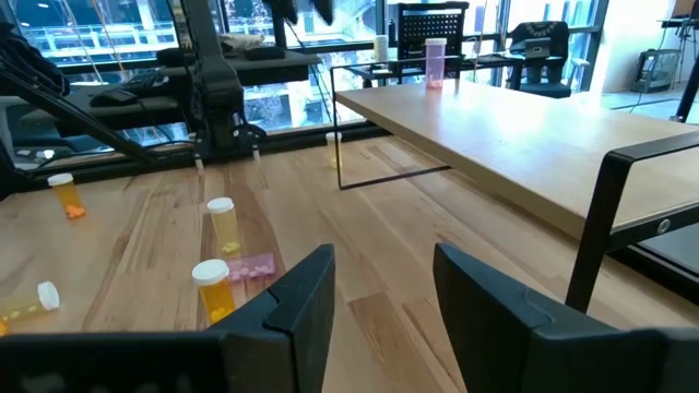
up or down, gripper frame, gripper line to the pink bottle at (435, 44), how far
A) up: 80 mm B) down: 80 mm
A
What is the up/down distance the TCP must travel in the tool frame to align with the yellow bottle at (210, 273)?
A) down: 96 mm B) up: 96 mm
A
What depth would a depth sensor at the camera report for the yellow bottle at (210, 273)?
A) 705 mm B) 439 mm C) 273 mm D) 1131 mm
C
